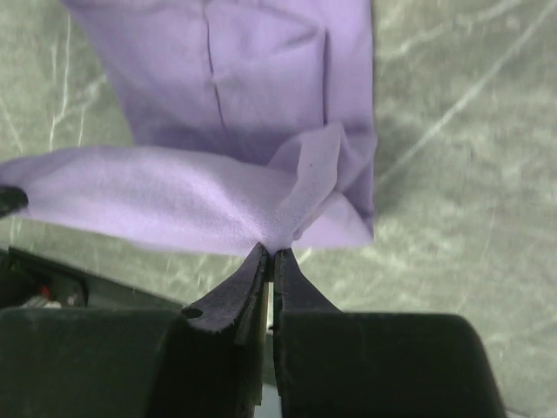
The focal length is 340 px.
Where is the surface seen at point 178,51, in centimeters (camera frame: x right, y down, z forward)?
(-8.3, -12.1, 26.4)

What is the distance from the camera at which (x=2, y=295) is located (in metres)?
0.445

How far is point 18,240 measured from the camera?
1.519 ft

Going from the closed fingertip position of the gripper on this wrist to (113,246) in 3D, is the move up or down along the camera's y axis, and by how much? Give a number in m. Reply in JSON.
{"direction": "down", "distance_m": 0.031}

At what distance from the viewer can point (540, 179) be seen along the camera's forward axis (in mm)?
264

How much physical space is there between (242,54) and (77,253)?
0.360m

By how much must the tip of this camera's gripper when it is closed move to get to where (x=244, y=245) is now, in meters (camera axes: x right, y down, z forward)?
(-0.014, 0.000, 0.018)

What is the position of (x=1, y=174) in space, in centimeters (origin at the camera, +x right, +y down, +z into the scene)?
(-19.4, -2.2, 23.1)

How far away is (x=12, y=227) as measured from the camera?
0.450 m

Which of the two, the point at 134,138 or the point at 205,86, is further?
the point at 134,138

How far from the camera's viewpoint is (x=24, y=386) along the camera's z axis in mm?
30

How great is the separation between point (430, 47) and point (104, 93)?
0.903ft

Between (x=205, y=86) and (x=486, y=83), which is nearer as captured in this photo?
(x=486, y=83)

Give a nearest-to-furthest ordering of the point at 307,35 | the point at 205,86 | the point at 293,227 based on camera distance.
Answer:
the point at 293,227 → the point at 307,35 → the point at 205,86

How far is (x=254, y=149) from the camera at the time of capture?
0.931 ft

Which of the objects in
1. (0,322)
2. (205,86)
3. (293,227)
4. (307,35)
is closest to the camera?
(0,322)

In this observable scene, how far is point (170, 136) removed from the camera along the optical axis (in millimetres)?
303

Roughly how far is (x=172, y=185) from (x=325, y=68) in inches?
5.48

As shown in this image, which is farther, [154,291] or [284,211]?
[154,291]

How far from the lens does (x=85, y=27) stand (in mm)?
277

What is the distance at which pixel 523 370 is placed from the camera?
381 mm

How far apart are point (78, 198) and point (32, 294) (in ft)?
1.203

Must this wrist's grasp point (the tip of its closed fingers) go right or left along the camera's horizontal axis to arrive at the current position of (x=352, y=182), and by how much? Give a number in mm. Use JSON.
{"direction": "right", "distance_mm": 58}

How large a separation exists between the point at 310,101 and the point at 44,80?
0.254 m

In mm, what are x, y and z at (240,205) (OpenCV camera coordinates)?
(-22, -1, 168)

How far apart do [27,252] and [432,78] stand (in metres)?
0.542

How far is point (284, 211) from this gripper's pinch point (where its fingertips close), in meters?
0.021
